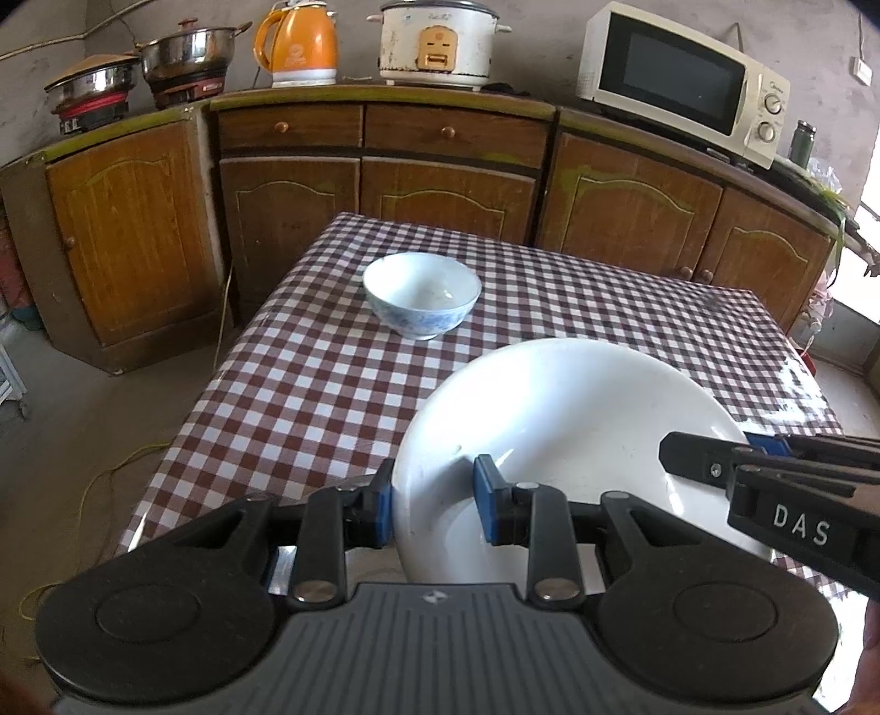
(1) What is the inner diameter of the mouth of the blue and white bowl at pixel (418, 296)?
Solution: 12.0 centimetres
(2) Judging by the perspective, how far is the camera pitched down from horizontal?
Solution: 40°
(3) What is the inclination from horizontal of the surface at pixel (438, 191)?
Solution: 88°
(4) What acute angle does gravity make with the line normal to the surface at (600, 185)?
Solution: 89°
